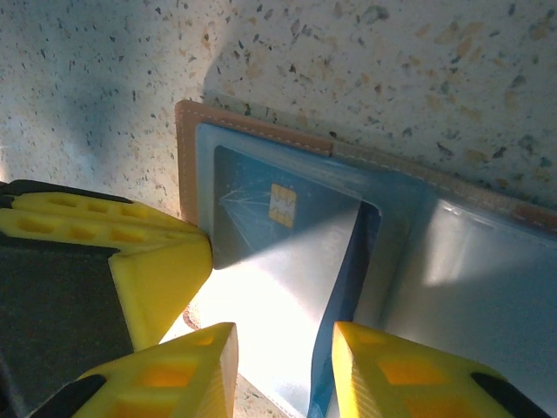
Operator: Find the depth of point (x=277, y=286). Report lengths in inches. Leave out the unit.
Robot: 4.3
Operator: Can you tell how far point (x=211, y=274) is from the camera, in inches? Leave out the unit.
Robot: 5.2
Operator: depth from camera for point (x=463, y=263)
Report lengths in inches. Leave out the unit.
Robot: 3.0
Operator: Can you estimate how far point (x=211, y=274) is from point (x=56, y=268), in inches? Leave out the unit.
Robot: 2.2
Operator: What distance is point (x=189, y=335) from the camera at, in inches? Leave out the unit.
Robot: 3.2
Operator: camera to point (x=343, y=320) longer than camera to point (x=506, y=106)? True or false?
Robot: true
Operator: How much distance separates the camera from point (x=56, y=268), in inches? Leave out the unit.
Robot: 3.3
